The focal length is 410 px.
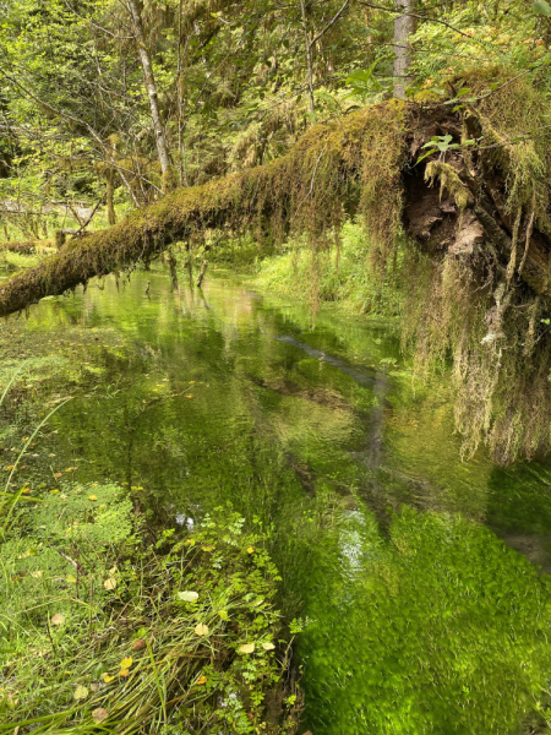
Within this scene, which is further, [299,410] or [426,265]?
[299,410]

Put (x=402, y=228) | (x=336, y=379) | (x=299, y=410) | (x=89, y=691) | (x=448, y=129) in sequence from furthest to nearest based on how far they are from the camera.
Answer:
(x=336, y=379) > (x=299, y=410) > (x=402, y=228) > (x=448, y=129) > (x=89, y=691)

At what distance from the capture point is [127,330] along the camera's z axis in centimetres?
748

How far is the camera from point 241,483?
3.21m

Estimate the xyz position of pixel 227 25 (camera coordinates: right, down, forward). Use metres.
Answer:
(-0.54, -3.80, 4.59)

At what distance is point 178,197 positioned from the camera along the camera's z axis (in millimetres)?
3596

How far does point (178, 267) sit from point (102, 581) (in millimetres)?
12624

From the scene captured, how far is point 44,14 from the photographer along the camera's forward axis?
1445 cm

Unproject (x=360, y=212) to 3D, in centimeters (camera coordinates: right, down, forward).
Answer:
(60, -109, 292)

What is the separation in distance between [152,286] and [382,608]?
38.3 ft

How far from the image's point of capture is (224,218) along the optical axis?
11.4ft

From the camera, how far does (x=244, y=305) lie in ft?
31.7

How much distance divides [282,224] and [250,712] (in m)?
2.98

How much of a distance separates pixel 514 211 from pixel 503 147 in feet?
1.17

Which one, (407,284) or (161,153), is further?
(161,153)

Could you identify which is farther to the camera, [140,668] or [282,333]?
[282,333]

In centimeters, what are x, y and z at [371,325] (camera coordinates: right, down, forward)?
(181, -80, 780)

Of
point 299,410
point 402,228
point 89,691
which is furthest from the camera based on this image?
point 299,410

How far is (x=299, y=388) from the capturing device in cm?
495

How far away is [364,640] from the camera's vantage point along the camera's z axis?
6.60 feet

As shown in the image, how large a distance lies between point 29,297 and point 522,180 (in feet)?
14.0

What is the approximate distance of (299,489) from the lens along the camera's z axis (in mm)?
3174

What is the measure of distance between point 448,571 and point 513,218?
210cm
